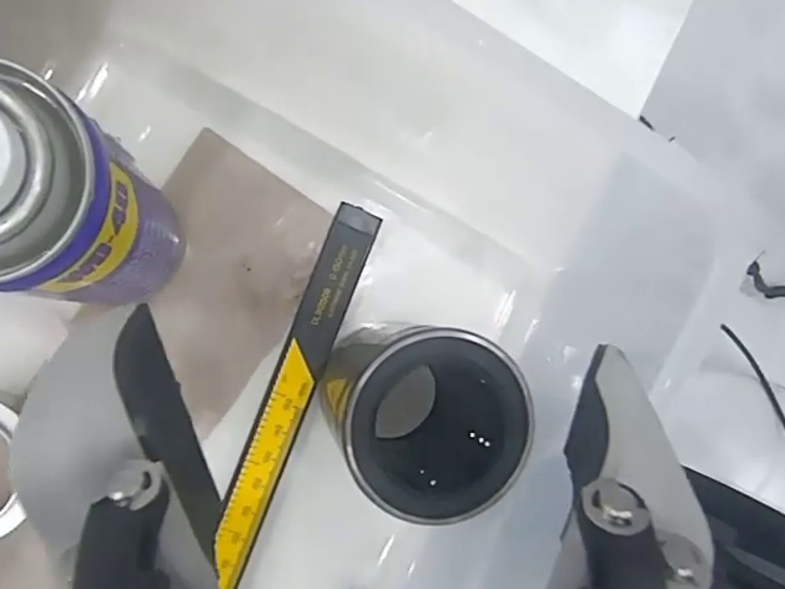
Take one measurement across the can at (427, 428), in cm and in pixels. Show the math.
Physical size: about 5.1 cm
Edges: (427, 326), (427, 523)
Apparent size = 523 - 326 = 197 px
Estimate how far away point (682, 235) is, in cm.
14.4
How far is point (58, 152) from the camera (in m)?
0.11
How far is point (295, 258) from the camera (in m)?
0.21
